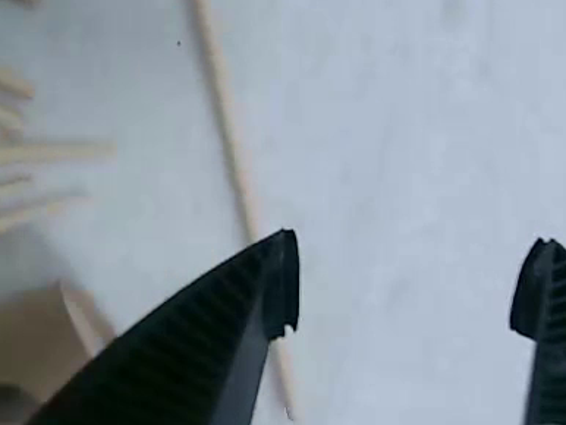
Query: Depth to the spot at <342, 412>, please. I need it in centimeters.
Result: The camera is 24.6 cm from the spot at <342, 412>.
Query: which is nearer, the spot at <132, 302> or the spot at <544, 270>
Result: The spot at <544, 270>.
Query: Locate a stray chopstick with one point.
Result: <210, 69>
